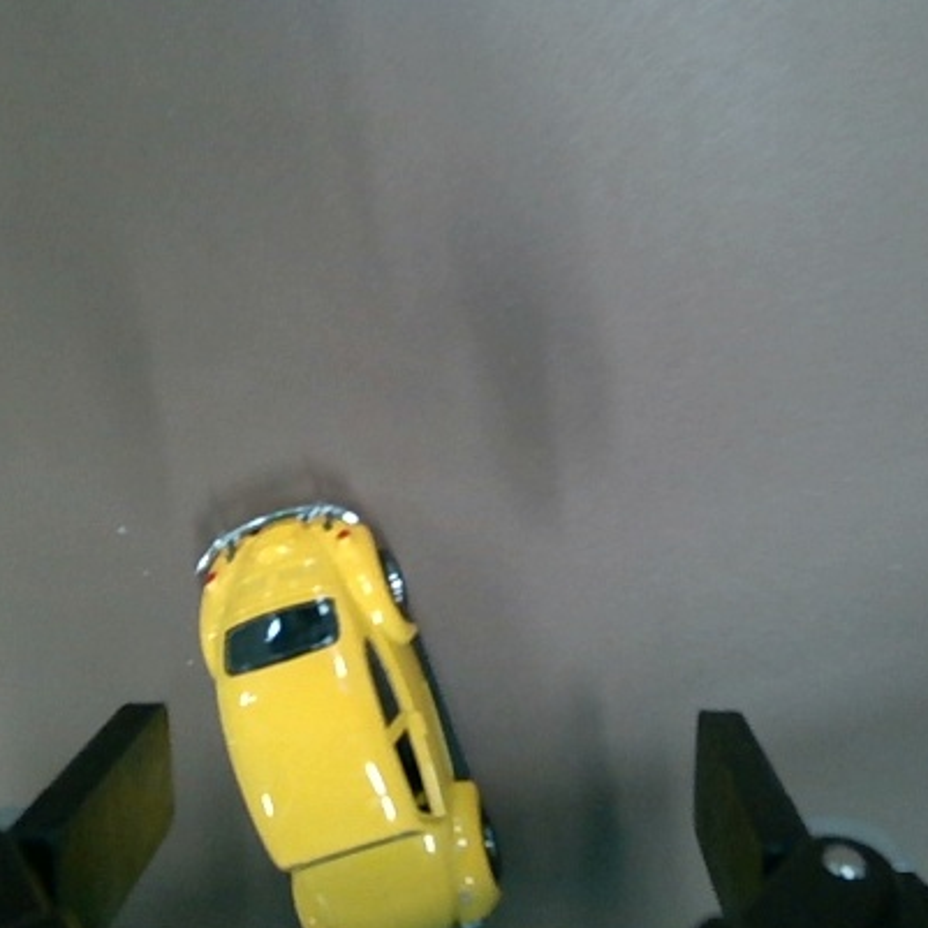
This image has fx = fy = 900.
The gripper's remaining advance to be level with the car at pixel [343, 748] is 3 cm.
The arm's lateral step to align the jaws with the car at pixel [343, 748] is 2 cm left.
